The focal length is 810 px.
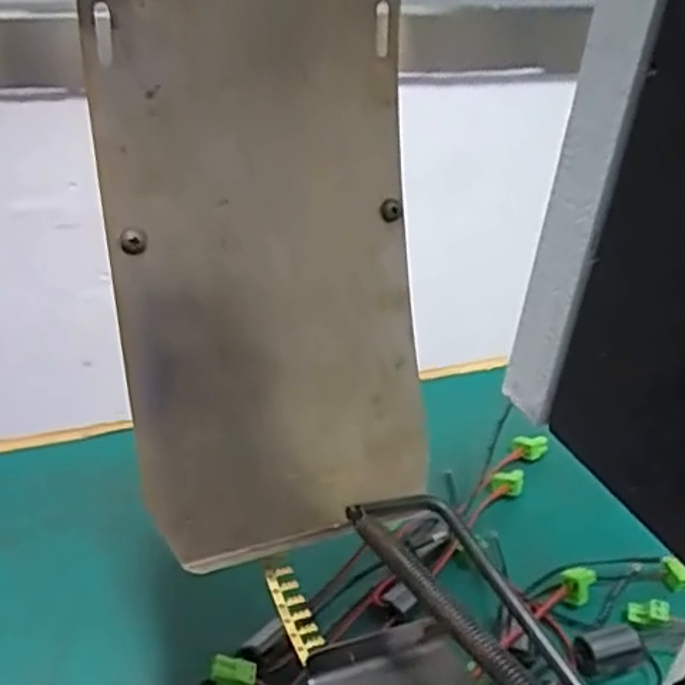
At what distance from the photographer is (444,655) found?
0.267 m

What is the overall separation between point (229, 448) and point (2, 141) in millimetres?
485

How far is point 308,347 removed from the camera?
13.06 inches

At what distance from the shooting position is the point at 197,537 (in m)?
0.294

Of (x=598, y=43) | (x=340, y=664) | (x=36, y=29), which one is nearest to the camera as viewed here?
(x=598, y=43)

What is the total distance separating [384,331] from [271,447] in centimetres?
6.8

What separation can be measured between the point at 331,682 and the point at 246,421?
0.105 metres

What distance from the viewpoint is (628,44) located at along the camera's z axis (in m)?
0.109

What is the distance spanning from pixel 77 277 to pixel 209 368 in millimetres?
495

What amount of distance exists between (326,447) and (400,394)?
3.8 centimetres

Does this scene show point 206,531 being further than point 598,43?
Yes

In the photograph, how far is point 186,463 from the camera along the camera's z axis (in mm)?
301

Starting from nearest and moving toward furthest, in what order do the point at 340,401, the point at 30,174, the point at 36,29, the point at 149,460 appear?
the point at 149,460 < the point at 340,401 < the point at 36,29 < the point at 30,174

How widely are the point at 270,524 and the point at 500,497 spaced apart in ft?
0.751

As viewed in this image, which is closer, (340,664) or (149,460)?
(340,664)

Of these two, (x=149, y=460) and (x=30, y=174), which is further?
(x=30, y=174)

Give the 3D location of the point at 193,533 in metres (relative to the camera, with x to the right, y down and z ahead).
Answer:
(-0.054, 0.070, 0.294)

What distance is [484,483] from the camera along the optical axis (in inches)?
19.70

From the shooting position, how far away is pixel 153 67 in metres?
0.300

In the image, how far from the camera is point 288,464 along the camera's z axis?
319 mm

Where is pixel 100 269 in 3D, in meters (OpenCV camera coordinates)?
(-0.229, -0.069, 0.762)

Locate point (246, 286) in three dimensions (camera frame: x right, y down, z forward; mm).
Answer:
(-37, -22, 315)

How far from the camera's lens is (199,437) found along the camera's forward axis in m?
0.306
